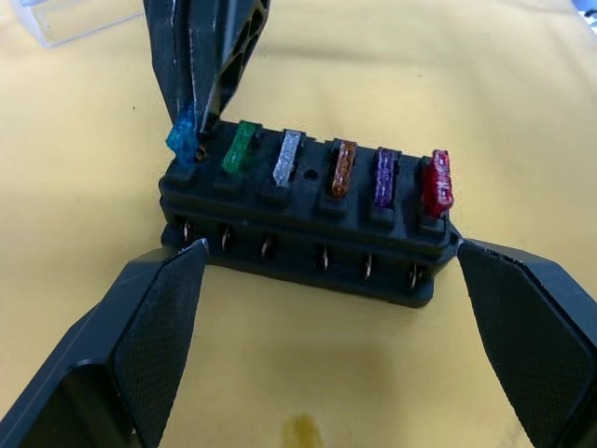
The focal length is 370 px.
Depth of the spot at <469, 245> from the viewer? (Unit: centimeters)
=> 9.6 centimeters
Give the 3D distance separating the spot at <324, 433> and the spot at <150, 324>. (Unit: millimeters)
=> 63 millimeters
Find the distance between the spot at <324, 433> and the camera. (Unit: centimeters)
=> 10.2 centimeters
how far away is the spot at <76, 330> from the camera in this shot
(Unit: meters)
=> 0.061 meters
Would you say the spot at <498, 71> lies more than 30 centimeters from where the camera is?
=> no
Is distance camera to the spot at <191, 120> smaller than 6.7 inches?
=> yes
